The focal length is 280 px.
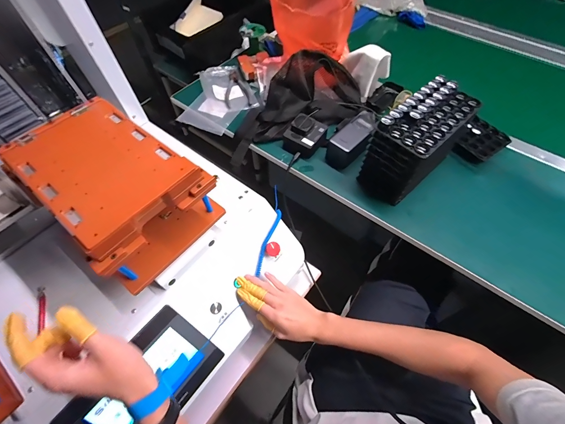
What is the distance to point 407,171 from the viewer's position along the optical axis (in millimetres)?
462

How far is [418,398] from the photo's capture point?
0.46 meters

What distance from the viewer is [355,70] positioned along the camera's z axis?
2.110 ft

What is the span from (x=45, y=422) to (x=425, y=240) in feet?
2.06

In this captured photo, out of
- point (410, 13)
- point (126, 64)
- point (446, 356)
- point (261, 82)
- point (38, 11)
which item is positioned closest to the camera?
point (446, 356)

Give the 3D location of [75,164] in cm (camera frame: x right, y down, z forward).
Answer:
(-29.0, -6.7, 39.7)

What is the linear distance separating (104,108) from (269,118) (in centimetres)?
31.0

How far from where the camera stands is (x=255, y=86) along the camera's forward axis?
2.341 ft

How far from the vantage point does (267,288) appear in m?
0.53

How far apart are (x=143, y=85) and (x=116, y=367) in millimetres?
1492

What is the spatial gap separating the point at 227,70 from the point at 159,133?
0.25m

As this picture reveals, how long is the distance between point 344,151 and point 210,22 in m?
1.04

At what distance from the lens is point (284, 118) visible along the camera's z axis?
0.63m

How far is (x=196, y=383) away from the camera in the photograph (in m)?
0.48

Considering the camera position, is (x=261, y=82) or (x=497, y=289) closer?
(x=497, y=289)

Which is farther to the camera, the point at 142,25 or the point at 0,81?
the point at 142,25

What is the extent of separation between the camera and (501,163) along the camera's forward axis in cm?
57.1

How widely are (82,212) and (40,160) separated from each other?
12.6cm

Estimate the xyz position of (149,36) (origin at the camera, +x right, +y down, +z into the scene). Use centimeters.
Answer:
(-57.6, -76.3, 121.5)

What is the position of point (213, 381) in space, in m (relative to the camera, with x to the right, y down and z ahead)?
(-0.141, 0.348, 0.576)

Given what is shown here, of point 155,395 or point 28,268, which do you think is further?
point 28,268

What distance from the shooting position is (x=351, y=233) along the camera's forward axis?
1.18m

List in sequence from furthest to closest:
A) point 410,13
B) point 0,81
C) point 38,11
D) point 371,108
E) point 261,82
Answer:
1. point 0,81
2. point 410,13
3. point 261,82
4. point 371,108
5. point 38,11
